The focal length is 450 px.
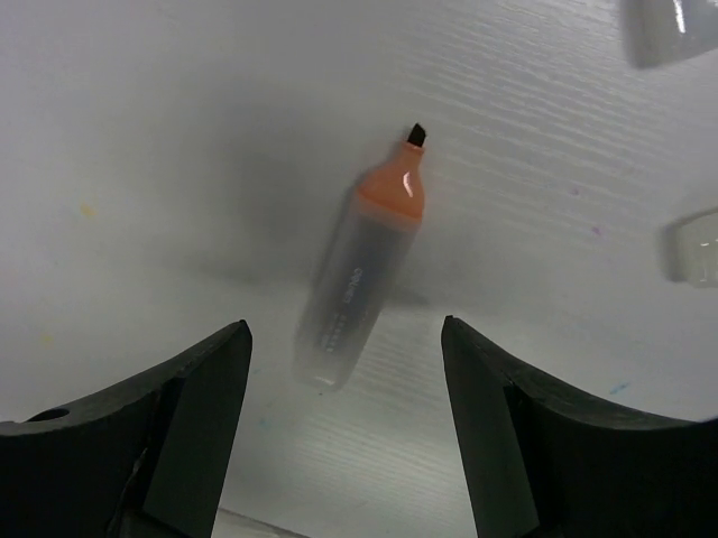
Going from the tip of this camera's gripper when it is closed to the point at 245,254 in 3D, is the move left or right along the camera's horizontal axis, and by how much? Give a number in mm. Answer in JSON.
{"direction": "left", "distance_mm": 38}

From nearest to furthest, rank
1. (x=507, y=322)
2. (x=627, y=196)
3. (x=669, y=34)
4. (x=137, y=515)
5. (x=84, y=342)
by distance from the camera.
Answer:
(x=137, y=515)
(x=669, y=34)
(x=627, y=196)
(x=507, y=322)
(x=84, y=342)

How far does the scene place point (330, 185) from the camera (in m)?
0.15

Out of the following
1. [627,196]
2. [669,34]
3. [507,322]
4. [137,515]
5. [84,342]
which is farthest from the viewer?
[84,342]

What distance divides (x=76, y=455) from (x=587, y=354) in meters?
0.16

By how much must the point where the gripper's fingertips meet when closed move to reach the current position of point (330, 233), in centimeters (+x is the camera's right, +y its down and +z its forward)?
(-0.6, -3.3, 0.8)

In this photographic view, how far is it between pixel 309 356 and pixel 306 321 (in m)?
0.02

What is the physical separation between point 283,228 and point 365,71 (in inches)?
2.33

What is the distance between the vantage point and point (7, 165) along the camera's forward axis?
6.43 inches

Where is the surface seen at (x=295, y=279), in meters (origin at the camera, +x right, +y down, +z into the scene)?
(-0.025, 0.003, 0.167)

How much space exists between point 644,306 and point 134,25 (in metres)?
0.19

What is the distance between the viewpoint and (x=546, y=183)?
0.461ft

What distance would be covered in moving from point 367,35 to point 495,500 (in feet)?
0.42

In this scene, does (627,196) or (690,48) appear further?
(627,196)

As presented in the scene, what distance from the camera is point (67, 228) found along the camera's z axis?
0.561 feet

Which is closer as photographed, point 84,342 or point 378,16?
point 378,16

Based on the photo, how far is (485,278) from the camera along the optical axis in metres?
0.16

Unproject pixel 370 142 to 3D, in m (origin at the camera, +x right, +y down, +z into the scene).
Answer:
(0.003, -0.042, 0.143)

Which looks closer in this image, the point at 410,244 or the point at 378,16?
the point at 378,16

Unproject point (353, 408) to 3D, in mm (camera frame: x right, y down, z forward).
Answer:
(-3, 58, 188)

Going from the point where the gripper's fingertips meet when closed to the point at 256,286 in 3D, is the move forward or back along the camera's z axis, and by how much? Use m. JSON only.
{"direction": "forward", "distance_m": 0.021}

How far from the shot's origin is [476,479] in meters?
0.11

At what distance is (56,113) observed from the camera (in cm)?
15.3

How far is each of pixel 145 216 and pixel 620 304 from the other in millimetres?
175

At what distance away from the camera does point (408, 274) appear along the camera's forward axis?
0.16 metres

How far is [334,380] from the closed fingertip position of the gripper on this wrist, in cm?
4.3

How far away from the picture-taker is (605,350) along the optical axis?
162 millimetres
